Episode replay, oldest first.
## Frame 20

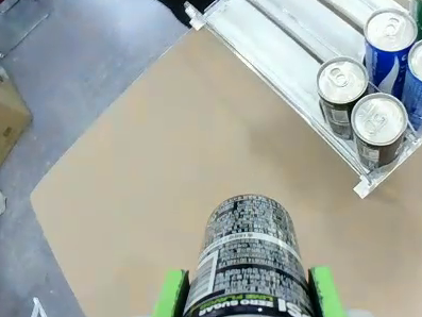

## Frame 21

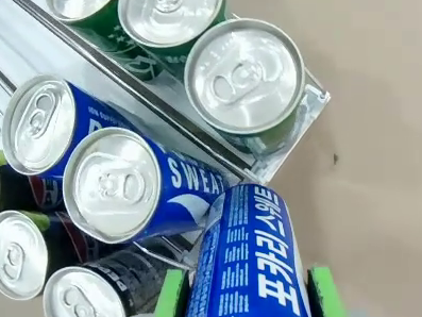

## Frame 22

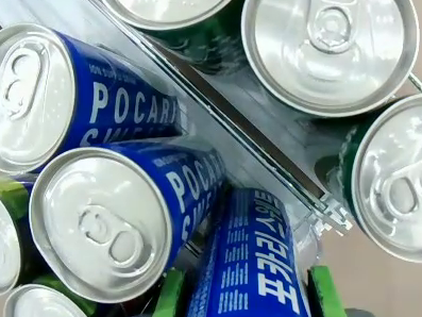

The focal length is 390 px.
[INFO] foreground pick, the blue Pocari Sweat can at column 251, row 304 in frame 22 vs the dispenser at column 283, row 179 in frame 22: the blue Pocari Sweat can
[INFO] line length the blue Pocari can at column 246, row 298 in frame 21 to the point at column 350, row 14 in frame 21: 26.8 centimeters
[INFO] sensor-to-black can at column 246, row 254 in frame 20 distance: 13.3 centimeters
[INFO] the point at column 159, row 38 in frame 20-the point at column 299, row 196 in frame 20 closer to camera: the point at column 299, row 196 in frame 20
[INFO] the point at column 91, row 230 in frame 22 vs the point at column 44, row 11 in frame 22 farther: the point at column 44, row 11 in frame 22
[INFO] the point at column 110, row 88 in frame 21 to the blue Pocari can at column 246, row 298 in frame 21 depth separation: 21.3 centimeters
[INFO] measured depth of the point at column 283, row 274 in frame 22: 12.6 centimeters
